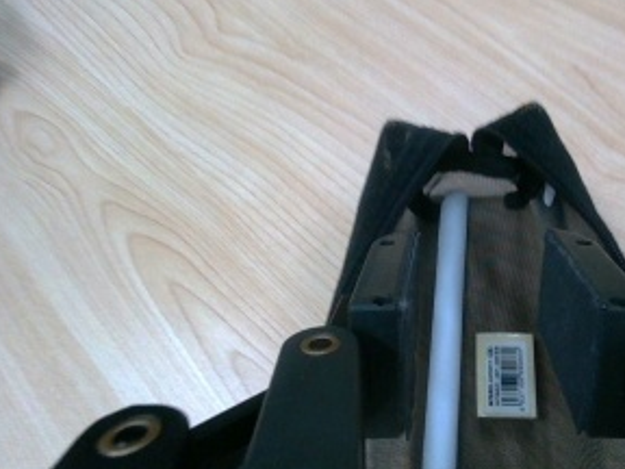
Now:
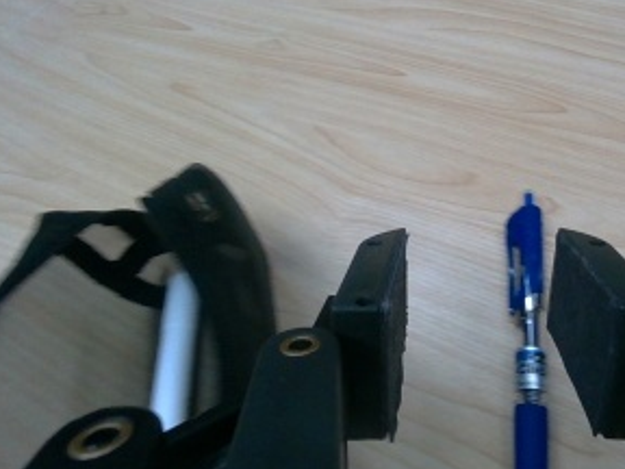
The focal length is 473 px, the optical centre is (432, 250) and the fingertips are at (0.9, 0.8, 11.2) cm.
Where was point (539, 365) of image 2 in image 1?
out of view
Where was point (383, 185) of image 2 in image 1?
out of view
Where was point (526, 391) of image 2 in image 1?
out of view
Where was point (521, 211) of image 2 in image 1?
out of view
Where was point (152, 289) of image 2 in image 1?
[431, 206]
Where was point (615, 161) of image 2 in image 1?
out of view
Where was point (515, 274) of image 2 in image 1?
out of view
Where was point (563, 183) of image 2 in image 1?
out of view
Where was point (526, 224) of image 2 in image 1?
out of view
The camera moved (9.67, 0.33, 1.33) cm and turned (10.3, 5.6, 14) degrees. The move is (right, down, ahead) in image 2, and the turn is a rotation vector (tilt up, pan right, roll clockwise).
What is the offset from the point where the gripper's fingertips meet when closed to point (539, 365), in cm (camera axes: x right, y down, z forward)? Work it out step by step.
In image 1: out of view, so can't triangulate
Estimated depth: about 16.7 cm
Right of the camera = (x - centre x) * depth / focal length = (539 - 432) * 16.7 / 473 = 3.8 cm
Down from the camera = (y - centre y) * depth / focal length = (365 - 250) * 16.7 / 473 = 4.1 cm
From the fingertips = (right, down, depth) - fingertips = (3.8, 4.1, 16.7) - (0.9, 0.8, 11.2) = (2.9, 3.3, 5.5) cm
Between the fingers? no
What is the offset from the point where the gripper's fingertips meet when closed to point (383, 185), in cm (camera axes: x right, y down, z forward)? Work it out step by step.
In image 1: out of view, so can't triangulate
Estimated depth: about 23.5 cm
Right of the camera = (x - centre x) * depth / focal length = (383 - 432) * 23.5 / 473 = -2.4 cm
Down from the camera = (y - centre y) * depth / focal length = (185 - 250) * 23.5 / 473 = -3.2 cm
From the fingertips = (right, down, depth) - fingertips = (-2.4, -3.2, 23.5) - (0.9, 0.8, 11.2) = (-3.3, -4.0, 12.3) cm
Between the fingers? no
